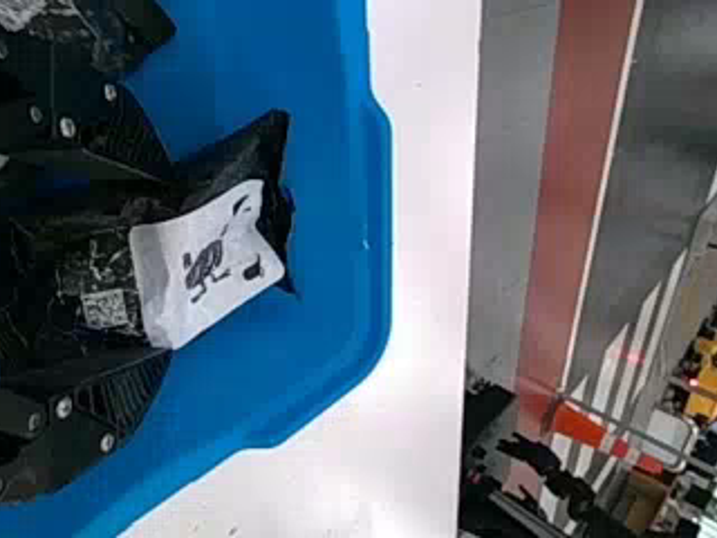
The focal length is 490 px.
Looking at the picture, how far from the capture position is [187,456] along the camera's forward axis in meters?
0.180

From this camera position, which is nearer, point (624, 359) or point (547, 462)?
point (547, 462)

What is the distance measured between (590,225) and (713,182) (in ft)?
13.090

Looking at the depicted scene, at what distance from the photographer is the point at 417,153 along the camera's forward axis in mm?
333

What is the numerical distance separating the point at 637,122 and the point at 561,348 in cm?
159.0

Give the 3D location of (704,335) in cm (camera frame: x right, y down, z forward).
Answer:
(641.8, 123.2, 930.2)

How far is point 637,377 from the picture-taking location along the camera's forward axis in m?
6.254

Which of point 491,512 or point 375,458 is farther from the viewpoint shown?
point 491,512

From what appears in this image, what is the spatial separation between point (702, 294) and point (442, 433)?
925.9 cm

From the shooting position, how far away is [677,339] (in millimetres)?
7751

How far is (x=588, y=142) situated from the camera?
2.679 meters

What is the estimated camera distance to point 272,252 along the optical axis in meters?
0.204

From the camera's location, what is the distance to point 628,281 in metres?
4.378

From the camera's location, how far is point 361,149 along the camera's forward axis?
19.0 cm

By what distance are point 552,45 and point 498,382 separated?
172.1 centimetres

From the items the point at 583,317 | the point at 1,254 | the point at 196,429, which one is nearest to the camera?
the point at 1,254

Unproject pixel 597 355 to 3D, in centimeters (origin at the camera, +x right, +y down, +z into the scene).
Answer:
(207.8, 75.6, 433.9)

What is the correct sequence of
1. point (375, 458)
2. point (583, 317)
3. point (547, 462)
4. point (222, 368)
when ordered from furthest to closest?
point (583, 317), point (547, 462), point (375, 458), point (222, 368)

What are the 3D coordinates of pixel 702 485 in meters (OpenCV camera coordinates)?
(5.816, 3.674, 8.490)

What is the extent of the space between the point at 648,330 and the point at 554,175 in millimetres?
4268

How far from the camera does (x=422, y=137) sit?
0.330 meters

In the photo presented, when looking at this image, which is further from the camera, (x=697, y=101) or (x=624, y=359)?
(x=624, y=359)

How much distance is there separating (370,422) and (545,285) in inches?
106.67
